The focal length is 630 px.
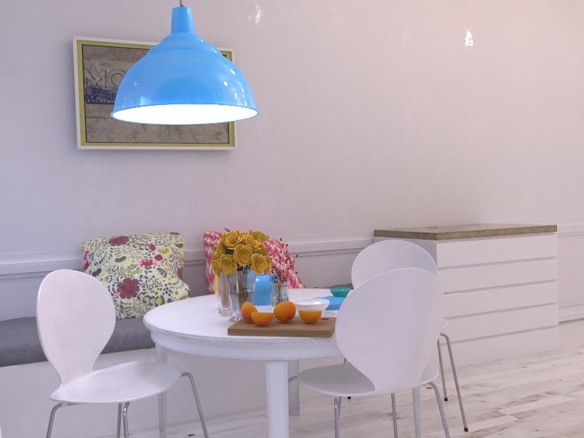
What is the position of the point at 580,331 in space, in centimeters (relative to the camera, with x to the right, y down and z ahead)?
(223, 87, 497)

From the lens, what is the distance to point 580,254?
548 centimetres

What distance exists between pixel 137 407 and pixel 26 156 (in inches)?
59.5

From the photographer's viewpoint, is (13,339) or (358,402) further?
(358,402)

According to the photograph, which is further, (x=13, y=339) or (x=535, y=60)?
(x=535, y=60)

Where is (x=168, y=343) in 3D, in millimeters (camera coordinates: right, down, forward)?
(-440, 443, 2236)

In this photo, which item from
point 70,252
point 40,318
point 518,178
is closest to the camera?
point 40,318

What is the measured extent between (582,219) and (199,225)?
344 centimetres

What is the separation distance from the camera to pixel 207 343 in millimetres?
2112

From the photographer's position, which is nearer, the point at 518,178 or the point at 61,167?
the point at 61,167

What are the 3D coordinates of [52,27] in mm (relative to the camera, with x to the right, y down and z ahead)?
(-1336, -1072, 3480)

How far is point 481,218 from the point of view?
16.3 ft

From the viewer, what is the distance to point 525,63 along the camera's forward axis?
5.15m

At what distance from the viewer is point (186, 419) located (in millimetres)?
3092

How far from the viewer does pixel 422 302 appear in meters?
2.07

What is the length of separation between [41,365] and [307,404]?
135cm

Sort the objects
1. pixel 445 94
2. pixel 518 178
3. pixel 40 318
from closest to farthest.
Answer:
pixel 40 318 < pixel 445 94 < pixel 518 178

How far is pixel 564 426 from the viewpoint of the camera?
291 centimetres

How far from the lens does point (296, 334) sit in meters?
2.04

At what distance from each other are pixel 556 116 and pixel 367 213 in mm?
2039

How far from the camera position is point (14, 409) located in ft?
8.95

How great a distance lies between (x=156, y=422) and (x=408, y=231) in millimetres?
1999

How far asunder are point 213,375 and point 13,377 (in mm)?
935
